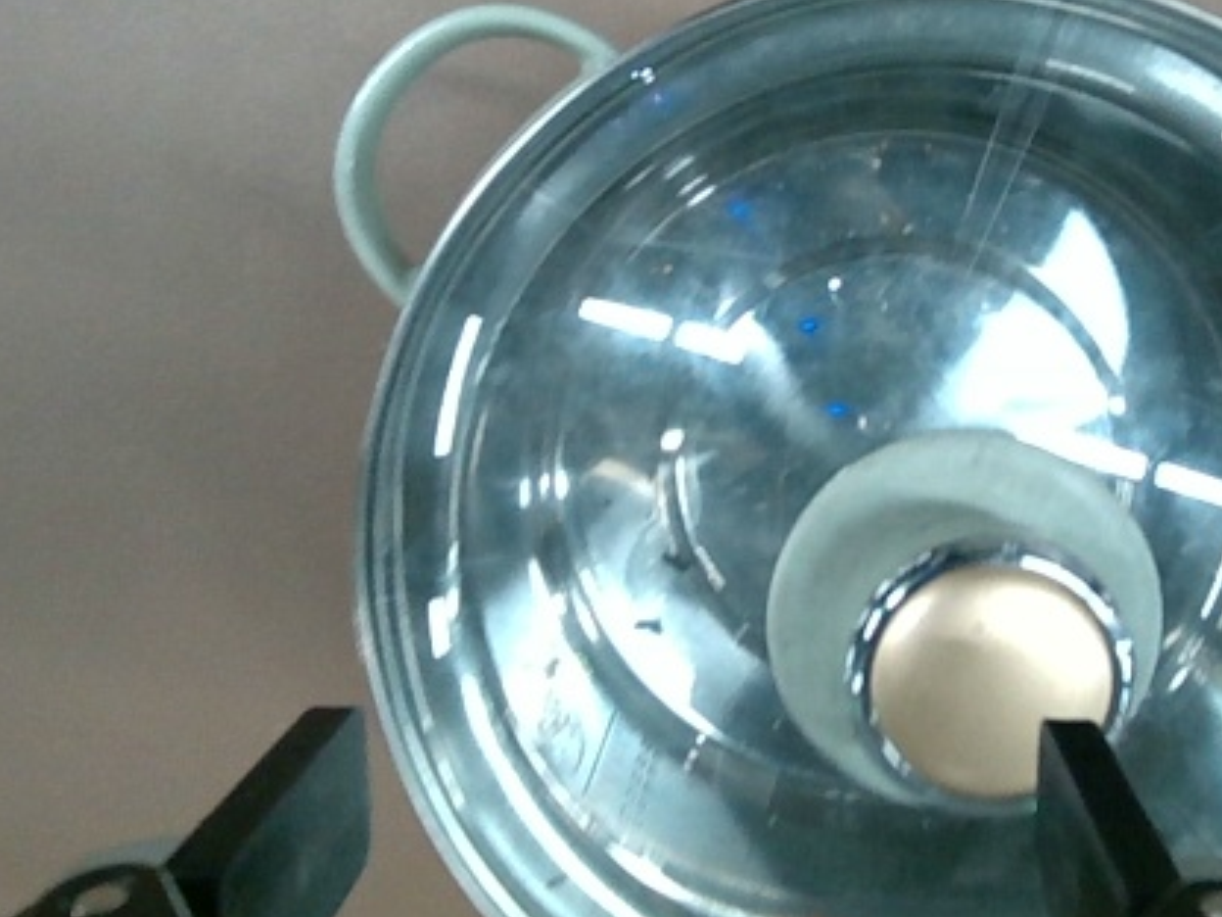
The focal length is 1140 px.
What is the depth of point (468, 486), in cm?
24.6
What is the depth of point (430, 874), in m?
0.381
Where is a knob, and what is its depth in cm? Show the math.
Pixel: (1000, 671)
Edges: (901, 756), (1074, 596)
Span in the image = √((1074 − 901)² + (756 − 596)²) = 236 px
Physical span ≈ 3.5 cm
Distance from the camera = focal length × physical span ÷ span in the image = 1140 × 3.5 ÷ 236 = 16.9 cm
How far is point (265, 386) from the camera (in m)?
0.367
